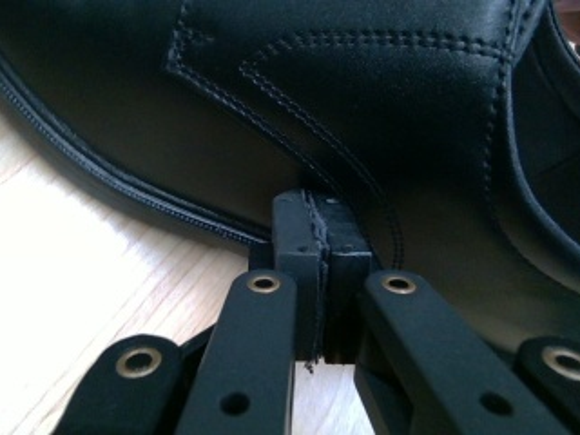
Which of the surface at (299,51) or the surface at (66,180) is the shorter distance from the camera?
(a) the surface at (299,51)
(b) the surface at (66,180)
a
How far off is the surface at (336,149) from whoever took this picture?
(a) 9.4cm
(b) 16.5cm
a
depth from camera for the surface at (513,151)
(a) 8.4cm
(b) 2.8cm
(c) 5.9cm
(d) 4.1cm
a
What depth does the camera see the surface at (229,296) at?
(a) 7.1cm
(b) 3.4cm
a
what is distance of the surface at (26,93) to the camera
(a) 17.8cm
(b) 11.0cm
b
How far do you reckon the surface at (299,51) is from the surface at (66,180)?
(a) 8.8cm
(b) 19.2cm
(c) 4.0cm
a
